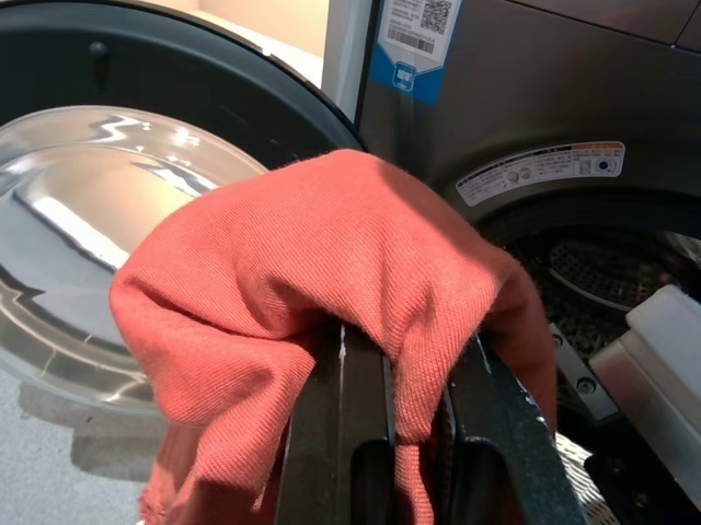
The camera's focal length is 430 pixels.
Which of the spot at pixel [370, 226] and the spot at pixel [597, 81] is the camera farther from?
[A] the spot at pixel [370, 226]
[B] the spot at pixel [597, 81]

B

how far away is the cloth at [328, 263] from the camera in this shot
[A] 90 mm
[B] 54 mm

A

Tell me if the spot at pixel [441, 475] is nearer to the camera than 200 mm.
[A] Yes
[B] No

A

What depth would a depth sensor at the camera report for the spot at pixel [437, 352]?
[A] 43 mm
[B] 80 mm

B

